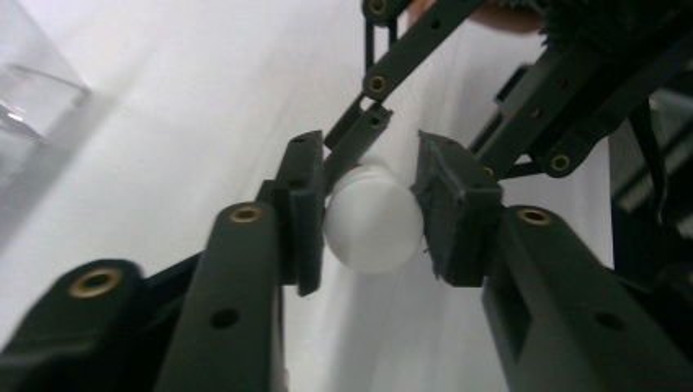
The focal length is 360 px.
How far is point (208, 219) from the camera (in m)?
0.18
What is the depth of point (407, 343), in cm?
16.3
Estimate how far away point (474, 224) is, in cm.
7.2
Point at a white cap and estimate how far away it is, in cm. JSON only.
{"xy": [371, 222], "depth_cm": 8.1}
